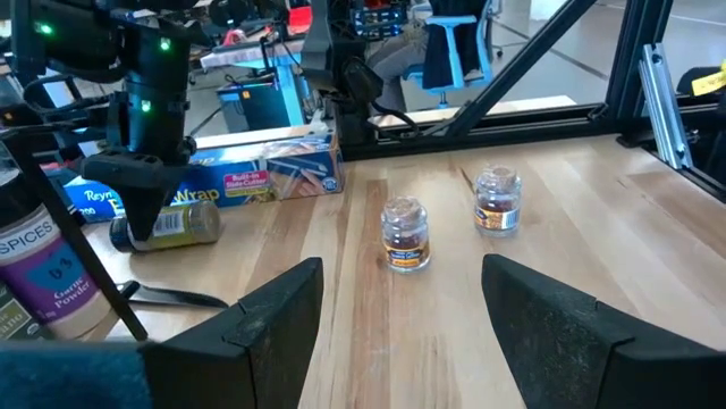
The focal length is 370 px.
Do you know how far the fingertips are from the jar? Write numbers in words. nine inches
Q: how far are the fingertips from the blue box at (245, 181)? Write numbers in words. fifteen inches
